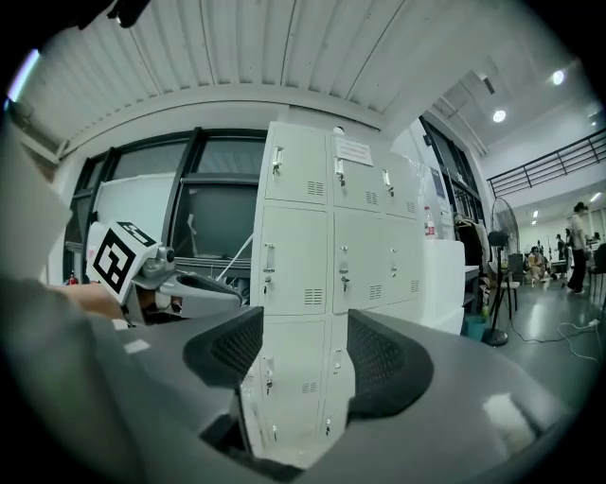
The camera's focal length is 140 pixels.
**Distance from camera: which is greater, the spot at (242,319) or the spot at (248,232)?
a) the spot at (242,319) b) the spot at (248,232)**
b

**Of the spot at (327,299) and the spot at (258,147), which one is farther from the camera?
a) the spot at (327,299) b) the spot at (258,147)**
b

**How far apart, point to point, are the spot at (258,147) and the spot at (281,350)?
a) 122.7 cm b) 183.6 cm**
b

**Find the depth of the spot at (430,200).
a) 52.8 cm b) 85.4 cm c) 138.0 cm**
b

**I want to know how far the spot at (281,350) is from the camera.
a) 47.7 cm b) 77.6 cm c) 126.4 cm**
a

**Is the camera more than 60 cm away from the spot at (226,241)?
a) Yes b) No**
a

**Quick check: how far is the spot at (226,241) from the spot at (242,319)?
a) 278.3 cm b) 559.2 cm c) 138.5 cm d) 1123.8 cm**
c

